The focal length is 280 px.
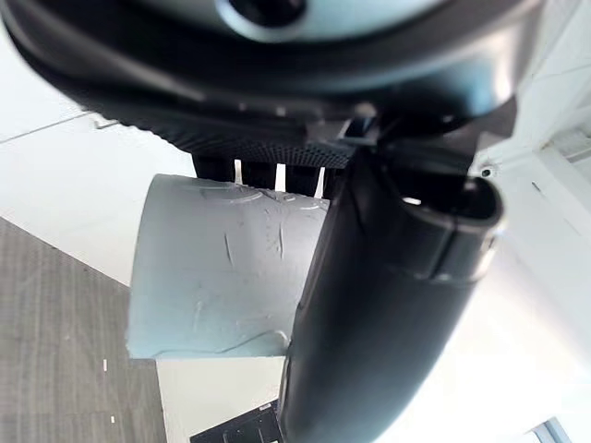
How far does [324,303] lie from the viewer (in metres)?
0.07

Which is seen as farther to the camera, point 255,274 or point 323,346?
point 255,274

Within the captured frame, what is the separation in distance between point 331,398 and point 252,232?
0.05 metres

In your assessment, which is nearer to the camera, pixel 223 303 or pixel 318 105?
pixel 318 105

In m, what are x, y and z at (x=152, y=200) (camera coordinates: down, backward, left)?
(-0.010, -0.091, 0.050)

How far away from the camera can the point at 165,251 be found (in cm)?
8.4

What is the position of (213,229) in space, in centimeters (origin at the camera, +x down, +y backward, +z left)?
(-0.1, -9.1, 3.0)

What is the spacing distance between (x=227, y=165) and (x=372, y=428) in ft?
0.30

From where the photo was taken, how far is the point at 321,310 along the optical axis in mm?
69

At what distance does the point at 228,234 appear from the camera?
92 mm

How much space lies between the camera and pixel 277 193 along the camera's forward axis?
4.12 inches

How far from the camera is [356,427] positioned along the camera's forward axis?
0.08 meters

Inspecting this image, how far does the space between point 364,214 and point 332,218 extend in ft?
0.04

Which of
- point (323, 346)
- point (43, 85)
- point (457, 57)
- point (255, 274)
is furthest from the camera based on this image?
point (43, 85)

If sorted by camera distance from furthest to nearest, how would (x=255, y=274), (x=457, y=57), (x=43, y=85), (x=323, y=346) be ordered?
(x=43, y=85) → (x=255, y=274) → (x=323, y=346) → (x=457, y=57)

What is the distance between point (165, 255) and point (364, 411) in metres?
0.07

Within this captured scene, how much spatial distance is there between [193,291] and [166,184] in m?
0.04

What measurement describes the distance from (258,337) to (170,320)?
26 mm

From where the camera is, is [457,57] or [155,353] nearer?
[457,57]

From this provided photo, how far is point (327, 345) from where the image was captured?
0.07m

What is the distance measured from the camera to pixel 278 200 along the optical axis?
0.335ft

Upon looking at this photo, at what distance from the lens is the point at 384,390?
0.222 ft

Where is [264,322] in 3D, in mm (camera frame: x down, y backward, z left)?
(29, -88, 13)
